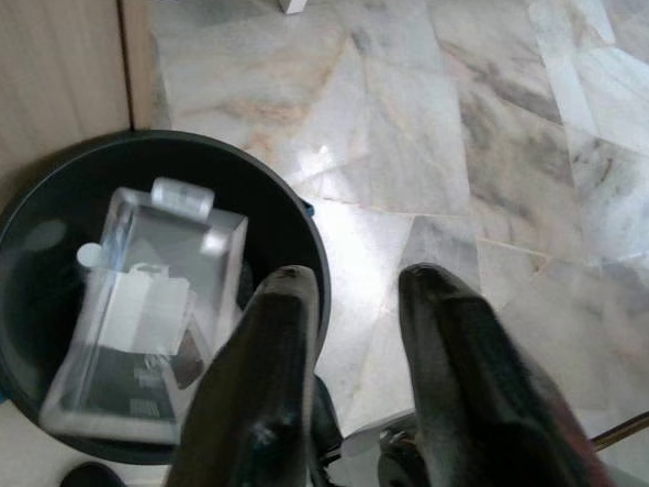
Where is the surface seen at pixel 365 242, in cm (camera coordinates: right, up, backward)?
(7.1, 0.1, -79.2)

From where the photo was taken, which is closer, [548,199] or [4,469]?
[4,469]

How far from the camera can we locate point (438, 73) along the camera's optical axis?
0.957 m

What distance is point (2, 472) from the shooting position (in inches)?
20.97

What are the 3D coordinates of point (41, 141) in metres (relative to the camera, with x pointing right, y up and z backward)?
(-0.221, 0.080, -0.345)

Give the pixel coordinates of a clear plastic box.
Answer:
(148,310)

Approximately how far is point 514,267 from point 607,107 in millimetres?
586

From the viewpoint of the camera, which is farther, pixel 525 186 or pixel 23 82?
pixel 525 186

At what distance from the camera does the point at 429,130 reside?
2.995 ft

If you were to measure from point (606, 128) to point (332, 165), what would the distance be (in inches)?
31.43

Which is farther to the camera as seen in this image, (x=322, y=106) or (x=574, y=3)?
(x=574, y=3)

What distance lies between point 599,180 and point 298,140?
771 mm

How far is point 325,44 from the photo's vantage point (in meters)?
0.867

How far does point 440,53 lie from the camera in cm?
97.2

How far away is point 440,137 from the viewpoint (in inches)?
36.17

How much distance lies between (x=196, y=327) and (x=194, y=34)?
537mm

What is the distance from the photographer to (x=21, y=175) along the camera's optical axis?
0.375 m

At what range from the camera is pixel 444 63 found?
96.9 cm
